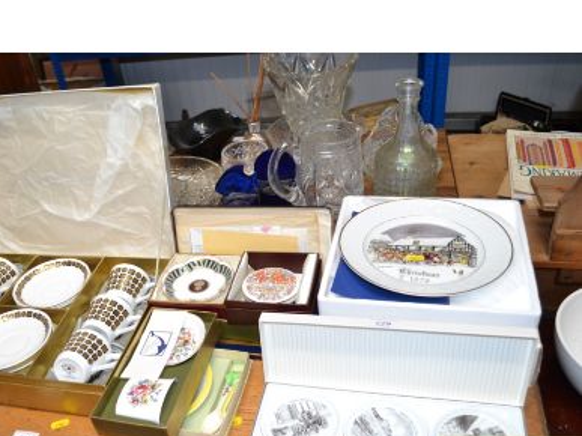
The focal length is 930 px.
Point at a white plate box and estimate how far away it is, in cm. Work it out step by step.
Position in the image: (390, 385)
Edges: (263, 394), (537, 373)
Apparent size = √((537 - 263)² + (394 - 373)²) = 275 px
Physical size ≈ 36.6 cm
Depth = focal length × physical size / apparent size = 930 × 36.6 / 275 = 123.8 cm
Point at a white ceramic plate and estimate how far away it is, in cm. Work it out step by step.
Position in the image: (426, 247)
Edges: (340, 242), (512, 251)
Apparent size = √((512 - 340)² + (251 - 242)²) = 172 px
Physical size ≈ 23.6 cm
Depth = focal length × physical size / apparent size = 930 × 23.6 / 172 = 127.6 cm
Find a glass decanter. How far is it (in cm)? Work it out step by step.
Position in the image: (406, 151)
Edges: (403, 196), (411, 78)
Apparent size = √((411 - 403)² + (196 - 78)²) = 118 px
Physical size ≈ 18.5 cm
Depth = focal length × physical size / apparent size = 930 × 18.5 / 118 = 145.8 cm
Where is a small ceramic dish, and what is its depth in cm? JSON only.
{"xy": [8, 340], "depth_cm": 141.5}
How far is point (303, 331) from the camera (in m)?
1.246
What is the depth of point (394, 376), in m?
1.259
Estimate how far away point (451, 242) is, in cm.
128.4
